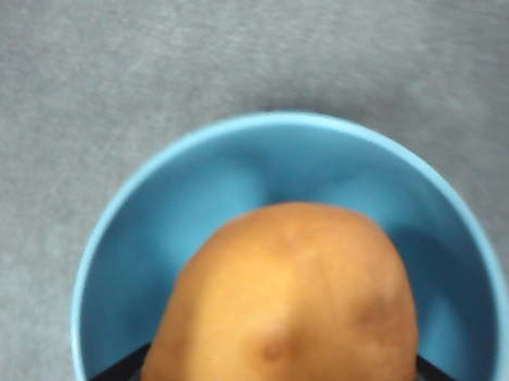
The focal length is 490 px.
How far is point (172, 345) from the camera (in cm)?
9.3
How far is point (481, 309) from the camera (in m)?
0.136
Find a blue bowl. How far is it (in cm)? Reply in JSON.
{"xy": [241, 164], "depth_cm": 15.0}
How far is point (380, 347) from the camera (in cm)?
9.1
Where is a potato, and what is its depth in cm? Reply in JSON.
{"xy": [277, 373], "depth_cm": 8.3}
